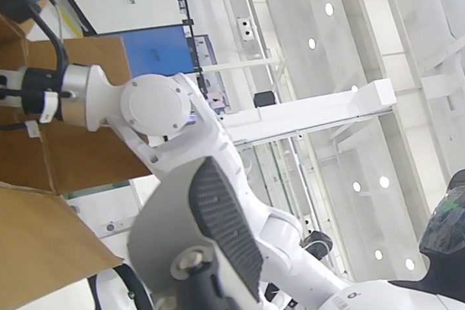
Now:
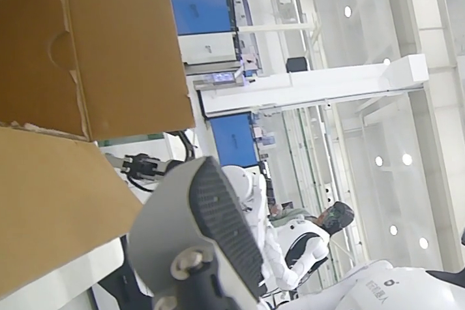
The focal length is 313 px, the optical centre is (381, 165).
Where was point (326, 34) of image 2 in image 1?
[292, 67]
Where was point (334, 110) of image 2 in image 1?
[306, 141]
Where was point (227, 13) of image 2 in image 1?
[190, 54]
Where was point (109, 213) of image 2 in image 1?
[80, 259]
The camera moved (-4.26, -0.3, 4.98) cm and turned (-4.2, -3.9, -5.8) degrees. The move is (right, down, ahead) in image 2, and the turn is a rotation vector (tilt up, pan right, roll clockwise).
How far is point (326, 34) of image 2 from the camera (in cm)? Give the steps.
In image 1: (292, 67)
Lens distortion: small
Without the rotation = (292, 67) rotated by (4.2, 3.9, 5.8) degrees = (324, 35)
Shift in x = 324 - 326 = -2 px, too small to triangulate
Depth ≈ 658.3 cm
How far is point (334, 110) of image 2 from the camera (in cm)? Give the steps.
In image 1: (306, 141)
Lens distortion: small
Without the rotation = (306, 141) rotated by (4.2, 3.9, 5.8) degrees = (332, 112)
Shift in x = 332 - 334 = -2 px, too small to triangulate
Depth ≈ 723.8 cm
